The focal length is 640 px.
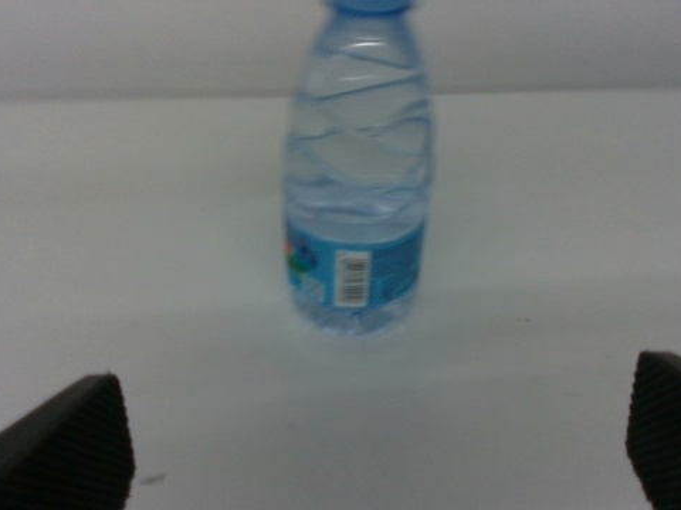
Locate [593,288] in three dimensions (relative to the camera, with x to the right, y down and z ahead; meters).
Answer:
(0.136, 0.018, 0.345)

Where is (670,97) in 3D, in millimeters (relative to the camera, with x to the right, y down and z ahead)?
(265, -127, 516)

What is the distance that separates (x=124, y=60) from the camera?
524mm

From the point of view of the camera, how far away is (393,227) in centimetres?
25.6

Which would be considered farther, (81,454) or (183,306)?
(183,306)

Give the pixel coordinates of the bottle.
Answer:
(359,184)

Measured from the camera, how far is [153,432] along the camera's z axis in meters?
0.27

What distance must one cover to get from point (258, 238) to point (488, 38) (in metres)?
0.30

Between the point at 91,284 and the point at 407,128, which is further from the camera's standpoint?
the point at 91,284

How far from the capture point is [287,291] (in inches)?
13.07

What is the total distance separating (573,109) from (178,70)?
31.8 cm

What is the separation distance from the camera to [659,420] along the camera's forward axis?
0.10 metres

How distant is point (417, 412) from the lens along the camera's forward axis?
0.920 feet

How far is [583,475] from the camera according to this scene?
0.26 m

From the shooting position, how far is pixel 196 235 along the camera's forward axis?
0.37 meters

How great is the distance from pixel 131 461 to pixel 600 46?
21.64 inches

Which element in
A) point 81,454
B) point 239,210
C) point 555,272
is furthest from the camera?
point 239,210

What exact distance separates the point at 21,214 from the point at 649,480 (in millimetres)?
366
